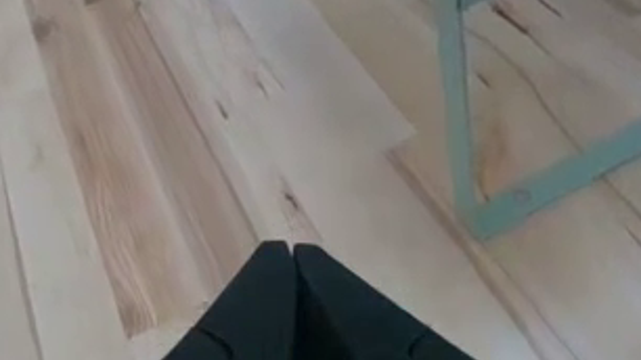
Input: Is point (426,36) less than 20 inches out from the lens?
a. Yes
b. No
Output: a. Yes
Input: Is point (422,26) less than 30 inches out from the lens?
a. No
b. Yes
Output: b. Yes
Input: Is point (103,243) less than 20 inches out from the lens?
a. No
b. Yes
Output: b. Yes
